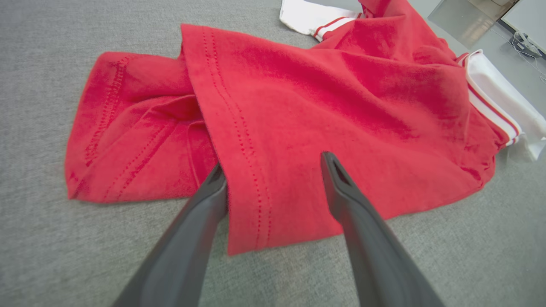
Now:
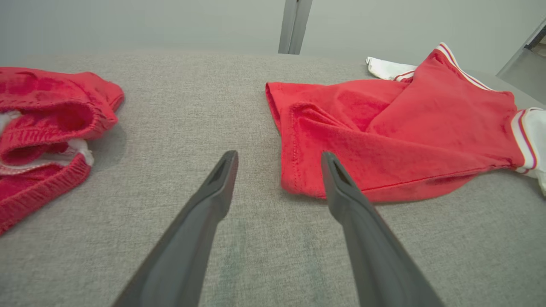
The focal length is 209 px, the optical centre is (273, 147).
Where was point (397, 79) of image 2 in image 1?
[319, 33]
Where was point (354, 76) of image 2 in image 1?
[258, 27]
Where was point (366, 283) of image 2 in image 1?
on the gripper
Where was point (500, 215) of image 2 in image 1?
[441, 247]
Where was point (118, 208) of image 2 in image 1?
out of view
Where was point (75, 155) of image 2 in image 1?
out of view
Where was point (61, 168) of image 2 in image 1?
out of view
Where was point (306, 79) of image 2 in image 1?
[169, 40]
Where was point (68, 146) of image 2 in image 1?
out of view
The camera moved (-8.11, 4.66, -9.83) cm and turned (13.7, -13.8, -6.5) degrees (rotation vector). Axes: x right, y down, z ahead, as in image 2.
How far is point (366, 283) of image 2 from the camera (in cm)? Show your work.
Match in image 1: it moves with the camera, so can't triangulate
Depth ≈ 5.8 cm
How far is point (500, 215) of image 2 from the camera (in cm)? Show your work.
Match in image 1: (441, 247)
Lens distortion: too large to triangulate
Depth ≈ 18.5 cm
